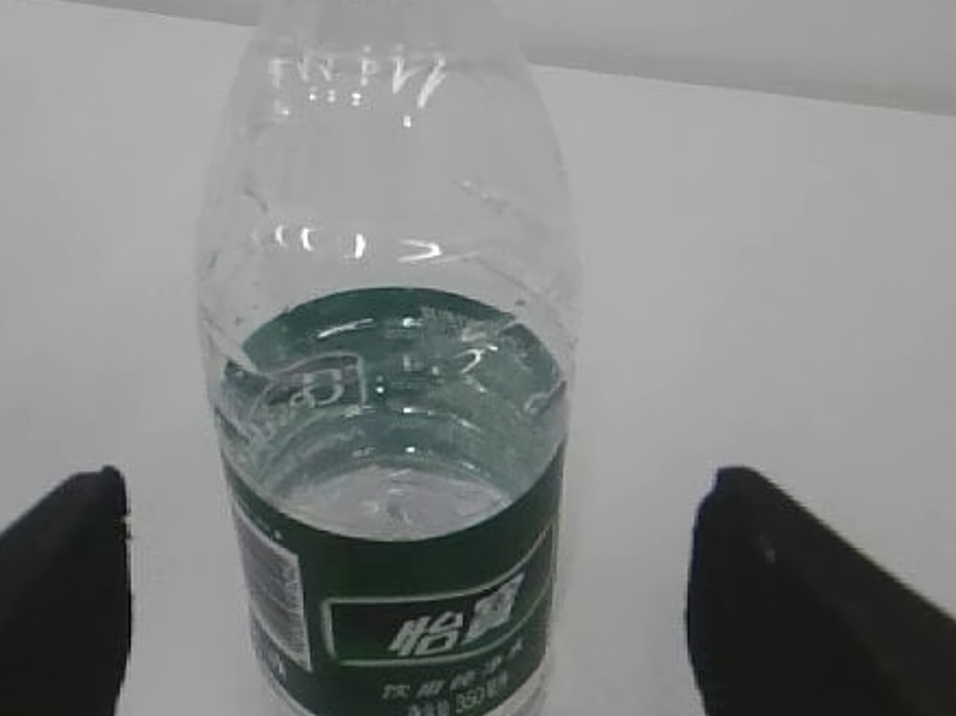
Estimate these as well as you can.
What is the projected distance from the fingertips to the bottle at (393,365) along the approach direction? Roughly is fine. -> roughly 3 centimetres
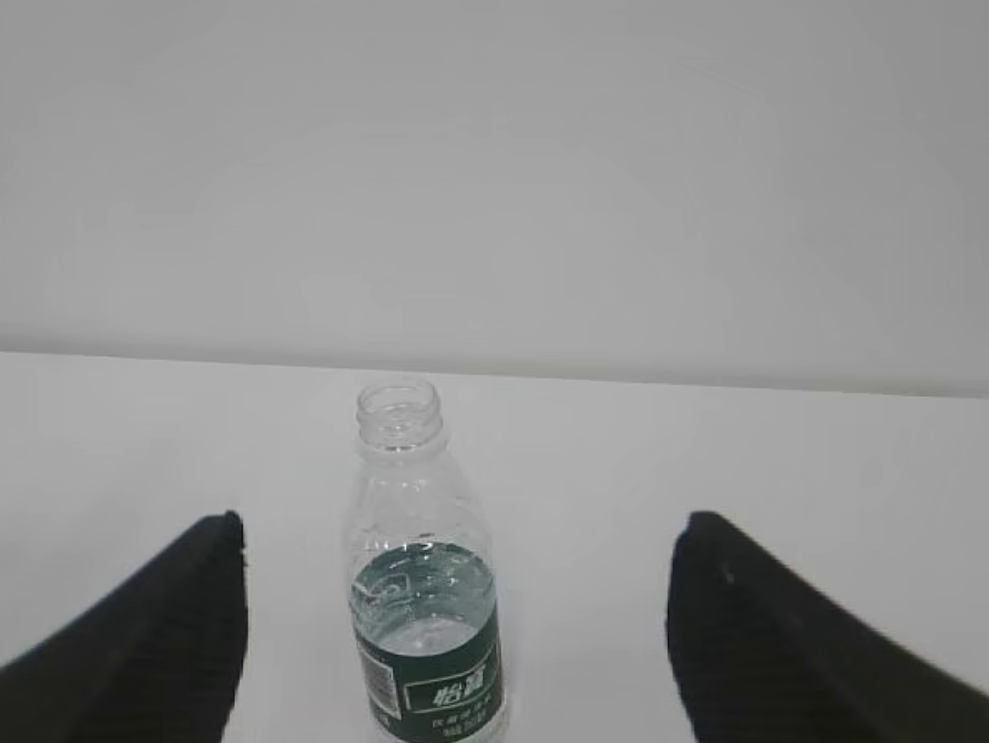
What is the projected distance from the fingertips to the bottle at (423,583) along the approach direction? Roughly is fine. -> roughly 14 centimetres
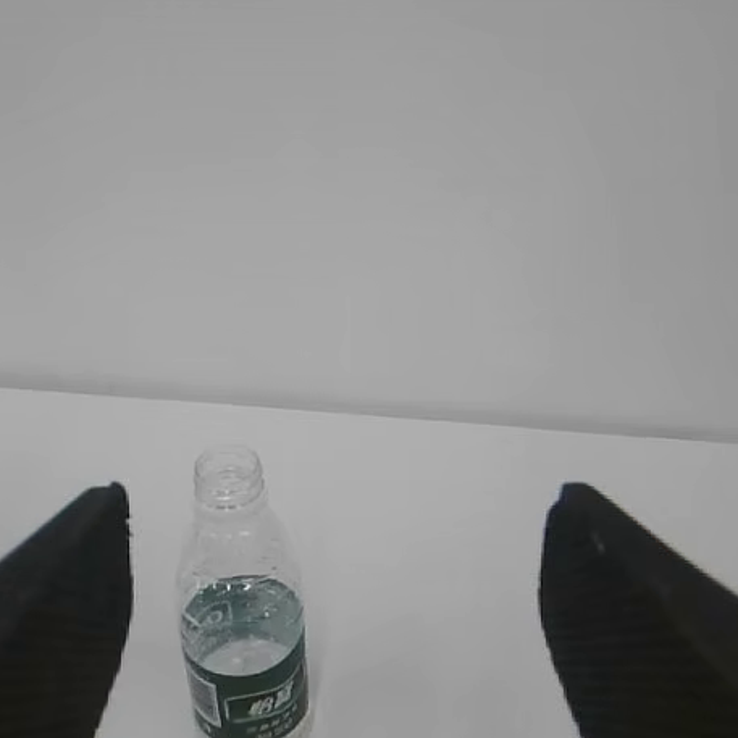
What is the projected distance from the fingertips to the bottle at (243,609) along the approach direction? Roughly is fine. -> roughly 17 centimetres
